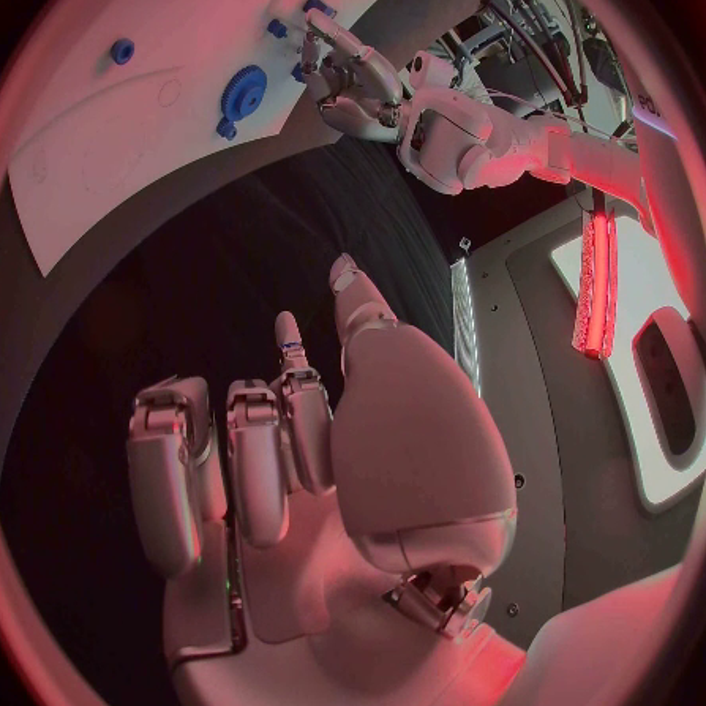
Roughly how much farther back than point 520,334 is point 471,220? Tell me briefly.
Point 471,220 is farther by 3.2 ft.

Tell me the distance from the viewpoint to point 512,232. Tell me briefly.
Approximately 7.6 ft.

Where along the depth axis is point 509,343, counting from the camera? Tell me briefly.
Close to 5.2 ft.

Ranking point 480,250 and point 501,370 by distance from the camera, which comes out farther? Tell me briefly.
It's point 480,250.

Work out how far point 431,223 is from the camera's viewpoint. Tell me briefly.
Its depth is about 8.8 ft.

